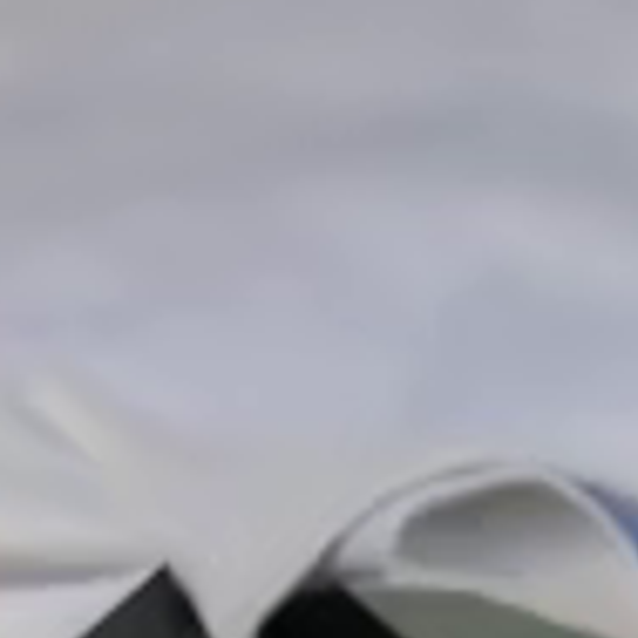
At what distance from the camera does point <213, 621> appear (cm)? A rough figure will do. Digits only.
18
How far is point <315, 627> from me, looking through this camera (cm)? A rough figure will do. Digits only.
16
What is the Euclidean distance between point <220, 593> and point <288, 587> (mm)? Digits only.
9
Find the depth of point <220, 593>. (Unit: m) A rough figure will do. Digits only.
0.18
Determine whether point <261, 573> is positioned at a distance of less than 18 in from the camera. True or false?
true
